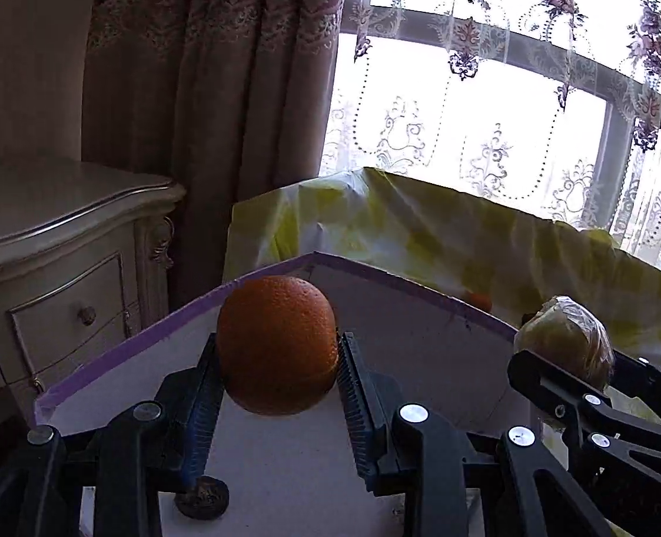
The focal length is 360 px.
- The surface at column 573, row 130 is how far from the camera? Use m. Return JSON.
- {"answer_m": 0.575}
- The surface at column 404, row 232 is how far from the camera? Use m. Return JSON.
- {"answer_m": 0.605}
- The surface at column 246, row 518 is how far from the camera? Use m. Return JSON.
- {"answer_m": 0.218}
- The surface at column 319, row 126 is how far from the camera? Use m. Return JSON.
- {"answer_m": 0.527}
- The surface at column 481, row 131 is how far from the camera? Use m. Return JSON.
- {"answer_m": 0.603}
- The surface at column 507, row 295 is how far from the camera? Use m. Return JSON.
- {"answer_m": 0.595}
